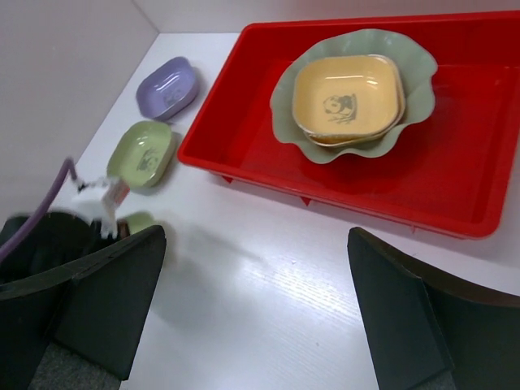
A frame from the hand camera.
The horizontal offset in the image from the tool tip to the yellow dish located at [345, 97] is 12.2 cm to the right.
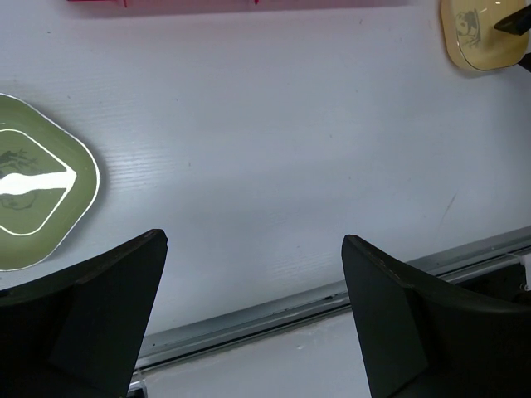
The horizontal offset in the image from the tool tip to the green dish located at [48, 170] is 21.4 cm to the left.
